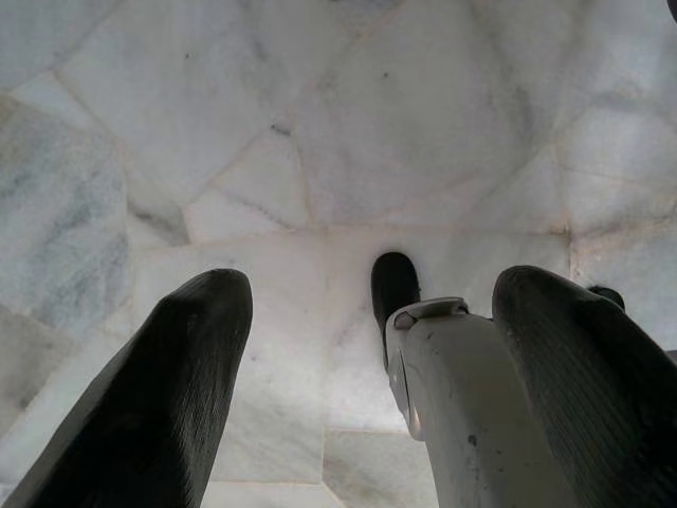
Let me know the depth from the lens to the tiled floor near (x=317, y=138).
around 66.2 centimetres

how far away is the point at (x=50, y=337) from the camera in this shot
around 70.8 centimetres

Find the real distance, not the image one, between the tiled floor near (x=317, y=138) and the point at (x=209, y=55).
around 21.7 centimetres

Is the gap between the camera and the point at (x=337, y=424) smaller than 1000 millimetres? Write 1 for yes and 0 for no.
1

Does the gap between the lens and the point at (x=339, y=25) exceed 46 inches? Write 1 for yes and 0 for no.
0

